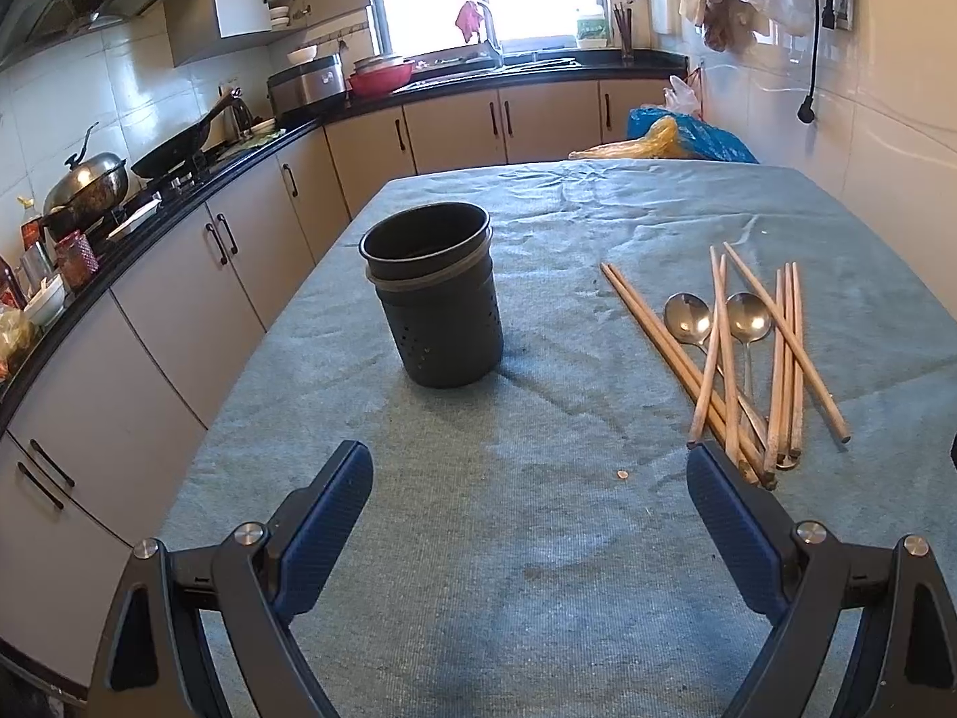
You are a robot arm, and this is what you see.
Q1. Is the small crumb on the right-hand or left-hand side of the holder at <437, 296> in this picture?
A1. Right.

Q2. Is the holder at <437, 296> narrow enough to fit between the fingers when they open to 10 cm? True or false?
A2. True.

Q3. Starting at the holder at <437, 296> in the picture, would you move down or up to reach the small crumb?
A3. Down.

